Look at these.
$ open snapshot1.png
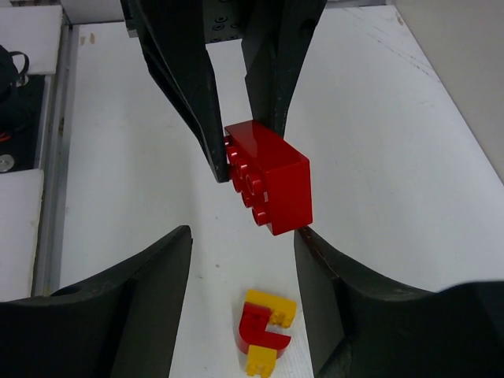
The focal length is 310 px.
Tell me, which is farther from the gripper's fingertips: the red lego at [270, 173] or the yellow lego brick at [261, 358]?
yellow lego brick

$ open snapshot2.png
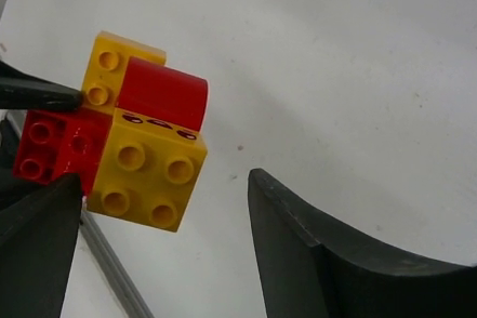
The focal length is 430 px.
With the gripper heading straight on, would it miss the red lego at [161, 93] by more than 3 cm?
No

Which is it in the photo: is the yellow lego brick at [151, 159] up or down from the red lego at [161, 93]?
down

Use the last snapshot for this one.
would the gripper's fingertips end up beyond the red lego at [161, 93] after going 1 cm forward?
No

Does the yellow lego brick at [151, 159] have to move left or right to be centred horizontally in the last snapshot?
right

